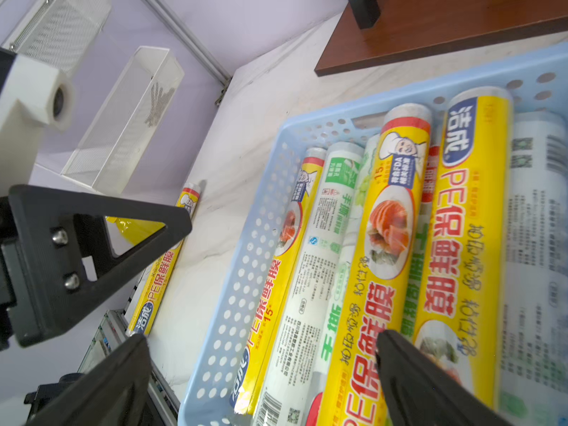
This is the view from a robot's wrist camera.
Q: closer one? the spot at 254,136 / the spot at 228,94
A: The spot at 254,136
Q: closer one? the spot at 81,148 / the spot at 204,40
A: The spot at 81,148
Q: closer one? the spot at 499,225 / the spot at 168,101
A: The spot at 499,225
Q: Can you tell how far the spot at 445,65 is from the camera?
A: About 311 mm
